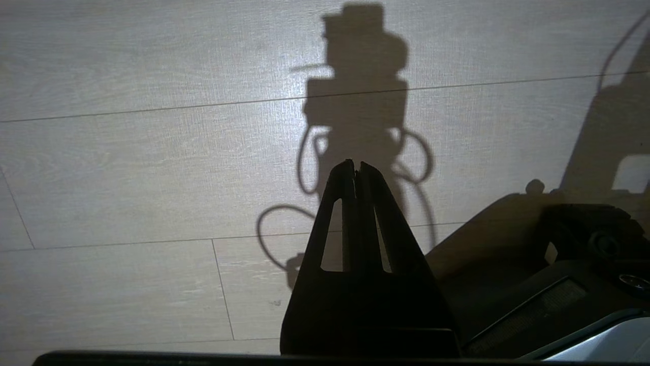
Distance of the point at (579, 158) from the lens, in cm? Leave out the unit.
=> 45.6
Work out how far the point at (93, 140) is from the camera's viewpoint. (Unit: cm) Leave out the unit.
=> 45.7
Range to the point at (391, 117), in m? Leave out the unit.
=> 0.441
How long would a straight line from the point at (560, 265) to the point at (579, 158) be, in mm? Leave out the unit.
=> 220
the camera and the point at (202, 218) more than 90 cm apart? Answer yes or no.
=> No.
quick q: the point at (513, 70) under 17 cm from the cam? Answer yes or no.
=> No.
